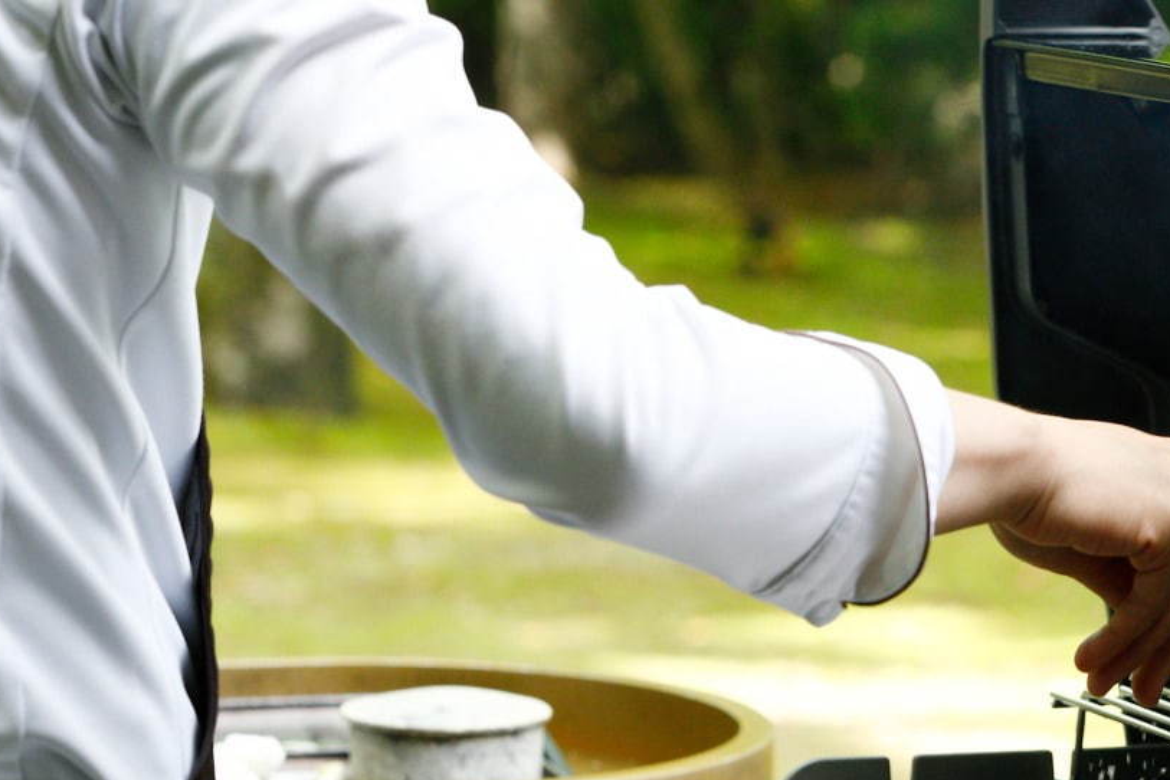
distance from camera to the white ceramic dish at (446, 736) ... 2.78 metres.
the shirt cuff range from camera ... 1.64 metres.
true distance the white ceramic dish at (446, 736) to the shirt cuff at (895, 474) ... 1.18 metres.
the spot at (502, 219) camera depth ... 1.56 metres.
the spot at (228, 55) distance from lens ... 1.54 metres.
